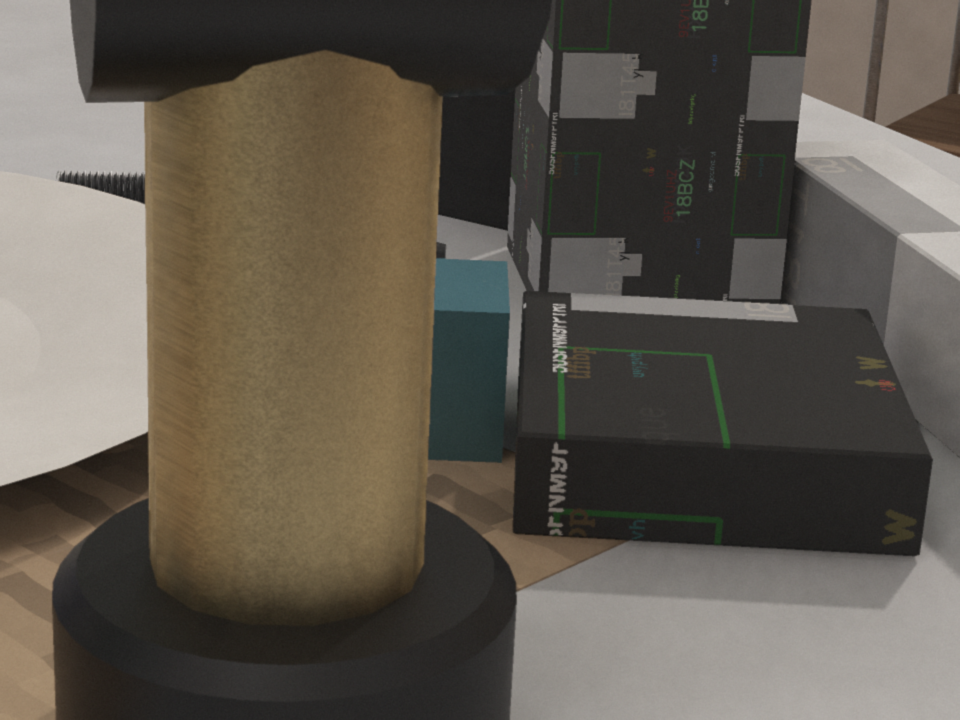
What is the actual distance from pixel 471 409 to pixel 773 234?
0.137 metres

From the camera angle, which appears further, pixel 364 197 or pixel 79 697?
pixel 79 697

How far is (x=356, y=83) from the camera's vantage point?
0.964ft

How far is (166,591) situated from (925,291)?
0.776 feet

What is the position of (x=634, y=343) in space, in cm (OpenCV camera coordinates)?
(3.6, -0.4, 48.0)

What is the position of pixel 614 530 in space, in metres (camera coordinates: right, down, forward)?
(0.028, 0.036, 0.434)

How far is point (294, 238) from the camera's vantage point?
11.79 inches

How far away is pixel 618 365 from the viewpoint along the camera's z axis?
466 millimetres

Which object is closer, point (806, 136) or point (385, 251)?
point (385, 251)

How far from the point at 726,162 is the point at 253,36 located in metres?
0.289

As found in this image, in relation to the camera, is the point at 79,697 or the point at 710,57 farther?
the point at 710,57

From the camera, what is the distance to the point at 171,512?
324 mm

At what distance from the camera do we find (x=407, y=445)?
324mm

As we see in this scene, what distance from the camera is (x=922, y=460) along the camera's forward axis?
0.426 m

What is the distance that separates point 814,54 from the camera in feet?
9.753

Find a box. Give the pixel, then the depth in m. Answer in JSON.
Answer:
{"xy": [714, 426], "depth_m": 0.435}

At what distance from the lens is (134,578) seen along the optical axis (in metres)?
0.335

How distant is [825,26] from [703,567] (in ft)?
8.617
